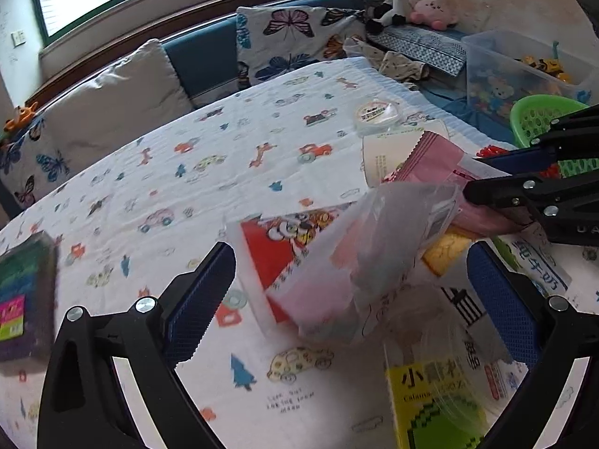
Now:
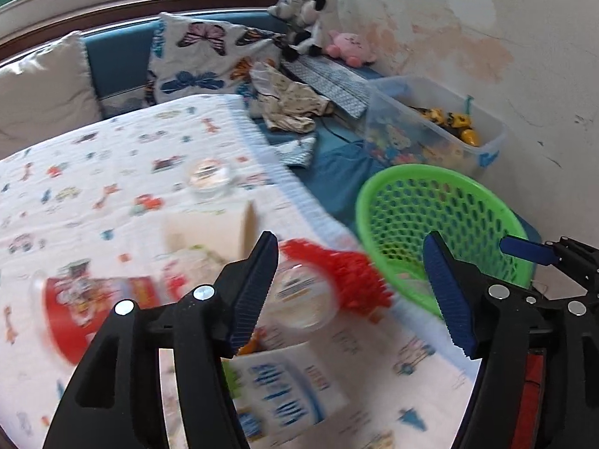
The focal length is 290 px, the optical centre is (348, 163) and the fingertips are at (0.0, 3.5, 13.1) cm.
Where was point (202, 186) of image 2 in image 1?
[374, 123]
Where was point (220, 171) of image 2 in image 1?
[386, 110]
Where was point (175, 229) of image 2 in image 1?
[377, 152]
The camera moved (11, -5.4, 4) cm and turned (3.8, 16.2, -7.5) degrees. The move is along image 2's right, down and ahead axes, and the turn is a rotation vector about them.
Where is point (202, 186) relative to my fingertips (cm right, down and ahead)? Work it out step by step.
Match in image 1: (374, 123)
Lens distortion: too large to triangulate
Estimated depth: about 31.8 cm
Right of the camera: about -17.6 cm
Down from the camera: about 2.7 cm
From the fingertips = (right, down, depth) - fingertips = (-17.6, 2.7, 31.8) - (0.0, 3.5, 13.1) = (-17.6, -0.8, 18.7) cm
Would the fingertips close on that exact spot? no
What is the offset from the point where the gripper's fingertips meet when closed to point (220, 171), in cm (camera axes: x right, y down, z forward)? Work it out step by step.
Match in image 1: (386, 110)
Lens distortion: too large to triangulate
Estimated depth: about 33.5 cm
Right of the camera: about -15.9 cm
Down from the camera: about 0.9 cm
From the fingertips = (right, down, depth) - fingertips = (-15.9, 0.9, 33.5) - (0.0, 3.5, 13.1) = (-15.9, -2.6, 20.4) cm
Would the fingertips close on that exact spot? no
